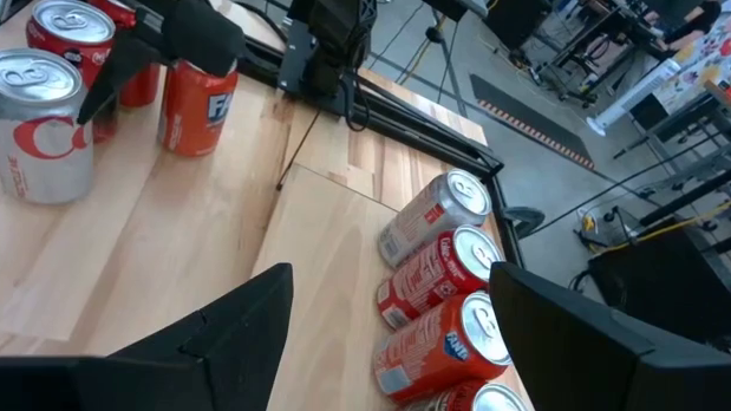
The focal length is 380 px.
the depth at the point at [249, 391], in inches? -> about 3.0 inches
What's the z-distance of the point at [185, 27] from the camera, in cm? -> about 20.5 centimeters
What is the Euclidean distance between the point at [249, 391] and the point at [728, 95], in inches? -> about 167.4 inches
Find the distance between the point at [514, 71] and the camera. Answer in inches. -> about 156.9 inches
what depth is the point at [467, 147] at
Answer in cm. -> about 74.5 centimeters
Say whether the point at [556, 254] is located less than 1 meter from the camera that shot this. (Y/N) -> N
